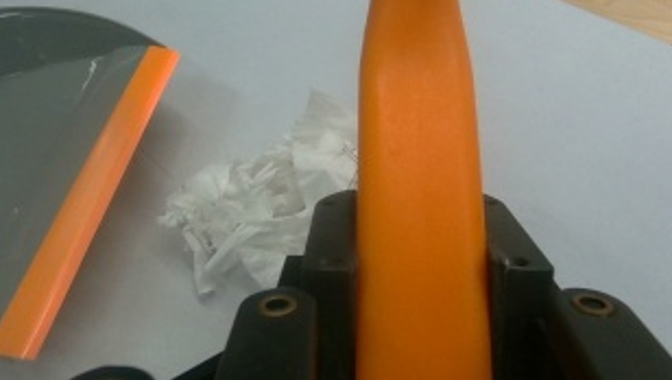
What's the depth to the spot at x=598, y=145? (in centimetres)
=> about 26.6 centimetres
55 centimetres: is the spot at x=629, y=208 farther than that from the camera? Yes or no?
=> no
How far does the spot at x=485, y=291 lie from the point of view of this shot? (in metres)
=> about 0.078 metres
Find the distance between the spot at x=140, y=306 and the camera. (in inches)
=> about 8.9 inches
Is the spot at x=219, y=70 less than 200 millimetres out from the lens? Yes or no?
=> no
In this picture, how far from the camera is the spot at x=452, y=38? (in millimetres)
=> about 98 millimetres
